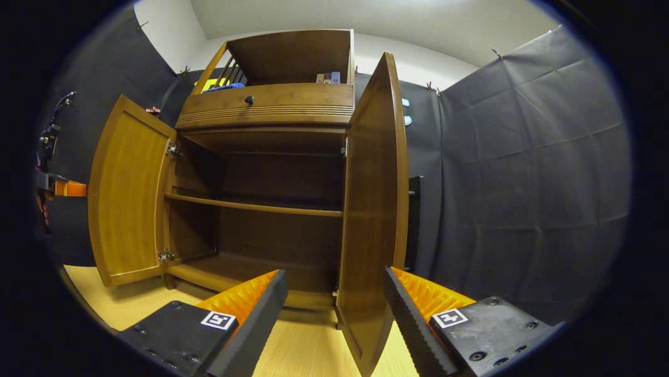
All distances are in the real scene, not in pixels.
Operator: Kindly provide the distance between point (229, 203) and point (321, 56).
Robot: 0.848 metres
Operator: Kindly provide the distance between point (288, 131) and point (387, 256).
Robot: 0.427 metres
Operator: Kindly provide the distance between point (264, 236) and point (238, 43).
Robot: 1.025 metres
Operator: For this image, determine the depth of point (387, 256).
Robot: 0.174 metres
